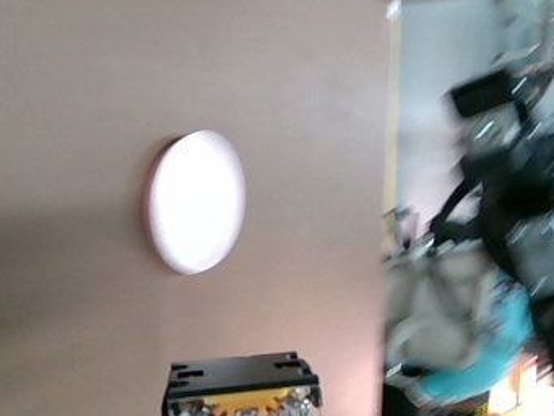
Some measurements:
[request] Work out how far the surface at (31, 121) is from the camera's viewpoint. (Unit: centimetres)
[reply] 62.4 centimetres.
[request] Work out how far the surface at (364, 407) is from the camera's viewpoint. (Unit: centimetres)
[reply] 136.0 centimetres.
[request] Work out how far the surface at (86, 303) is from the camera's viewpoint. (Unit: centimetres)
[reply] 69.2 centimetres.
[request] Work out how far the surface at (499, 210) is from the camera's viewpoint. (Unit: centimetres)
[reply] 31.7 centimetres.
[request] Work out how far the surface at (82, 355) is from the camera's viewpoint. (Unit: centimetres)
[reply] 68.7 centimetres.
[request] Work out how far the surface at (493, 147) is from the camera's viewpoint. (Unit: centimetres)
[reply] 32.2 centimetres.
